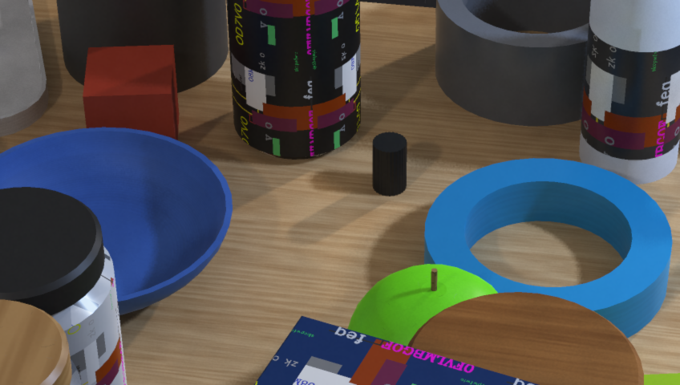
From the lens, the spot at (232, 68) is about 946 mm away.
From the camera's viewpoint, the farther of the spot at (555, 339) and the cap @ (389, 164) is the cap @ (389, 164).
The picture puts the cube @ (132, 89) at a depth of 936 mm.
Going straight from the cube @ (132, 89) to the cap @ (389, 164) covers 130 mm.
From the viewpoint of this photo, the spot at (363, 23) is 1057 mm away.
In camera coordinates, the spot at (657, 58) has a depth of 895 mm.
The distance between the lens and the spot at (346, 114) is 951 mm.
